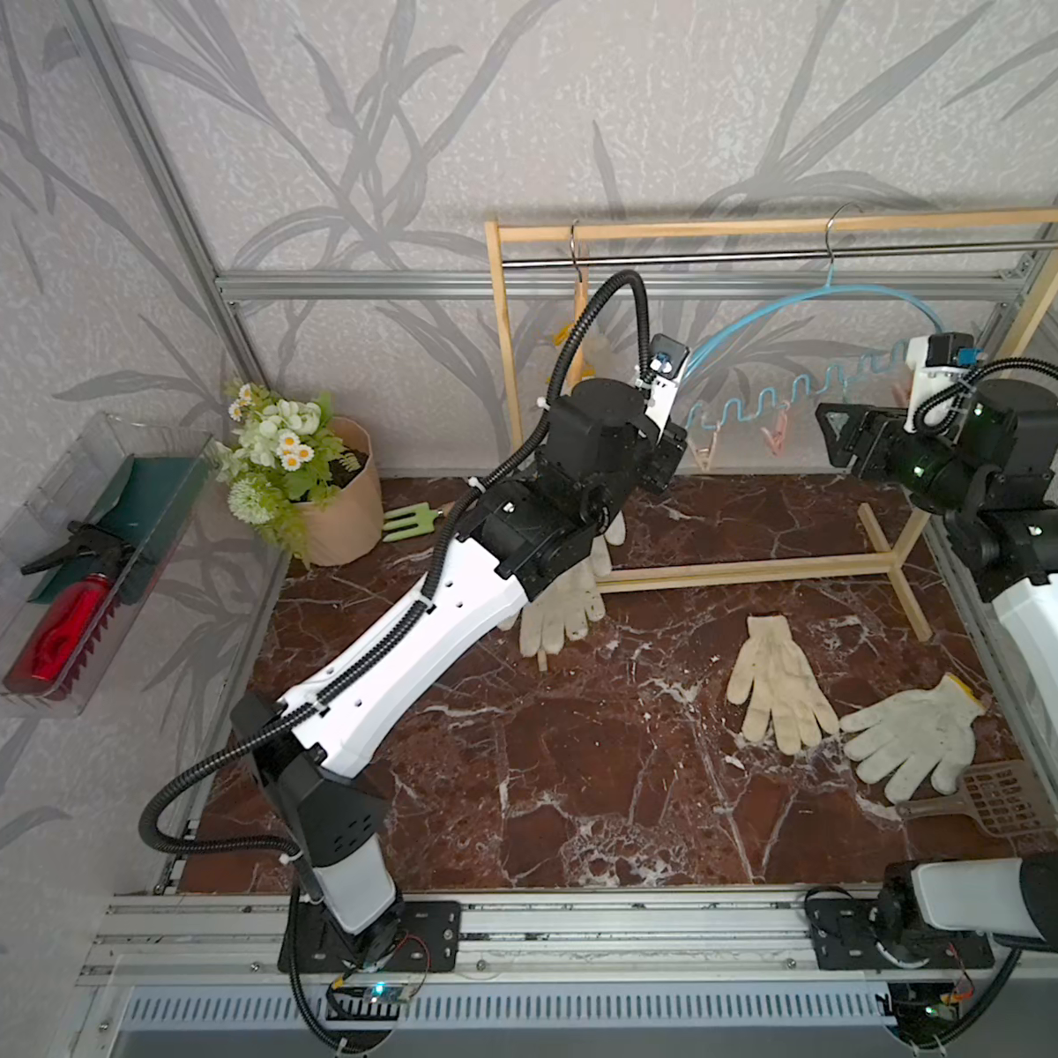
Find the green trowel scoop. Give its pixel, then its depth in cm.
(137, 512), 73.9 cm
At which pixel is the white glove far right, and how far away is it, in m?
(902, 736), 0.906 m
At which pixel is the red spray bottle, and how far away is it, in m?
(68, 626), 0.608 m
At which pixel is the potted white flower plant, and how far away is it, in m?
(309, 474), 0.888 m
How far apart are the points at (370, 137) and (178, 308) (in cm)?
36.1
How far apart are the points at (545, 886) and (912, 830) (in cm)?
47.0
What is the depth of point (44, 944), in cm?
69.3
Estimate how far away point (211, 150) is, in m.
0.834
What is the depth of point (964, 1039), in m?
0.695
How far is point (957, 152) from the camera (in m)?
0.847
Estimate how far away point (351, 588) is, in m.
1.068
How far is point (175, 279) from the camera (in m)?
0.899
